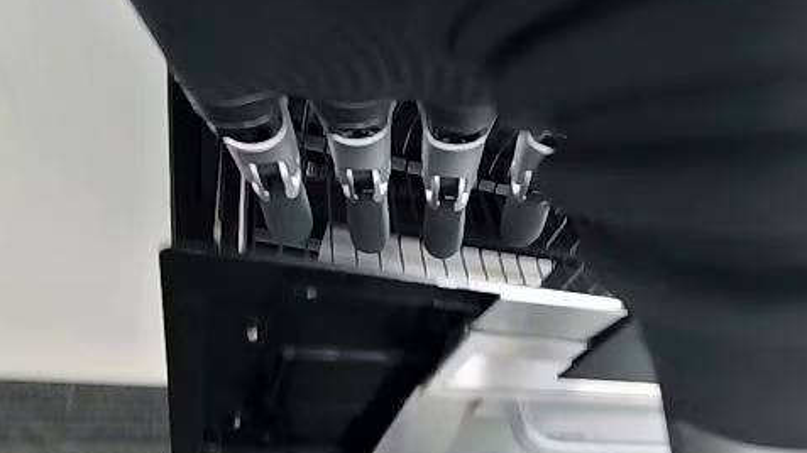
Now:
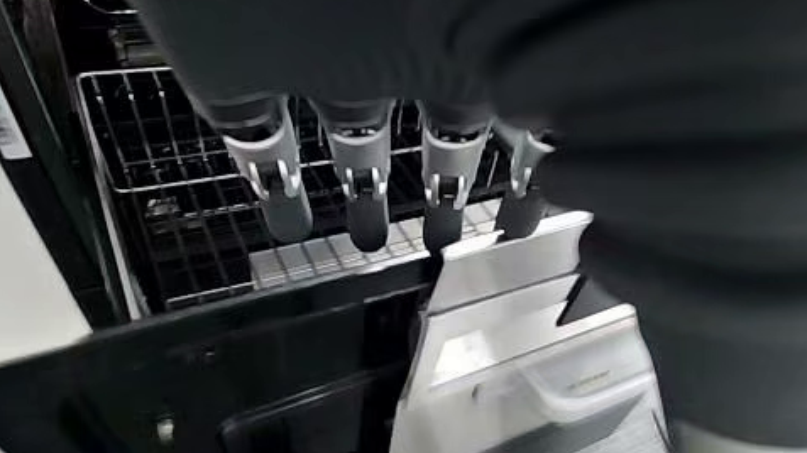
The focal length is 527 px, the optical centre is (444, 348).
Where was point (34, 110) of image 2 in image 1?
hidden
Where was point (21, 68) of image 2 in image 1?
hidden
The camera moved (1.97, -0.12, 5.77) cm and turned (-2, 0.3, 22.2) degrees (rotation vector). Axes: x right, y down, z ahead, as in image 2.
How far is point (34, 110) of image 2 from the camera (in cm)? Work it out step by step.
In image 1: hidden, so can't triangulate
Estimated depth ≈ 33.8 cm
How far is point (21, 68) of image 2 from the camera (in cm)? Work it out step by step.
In image 1: hidden, so can't triangulate
Estimated depth ≈ 31.7 cm
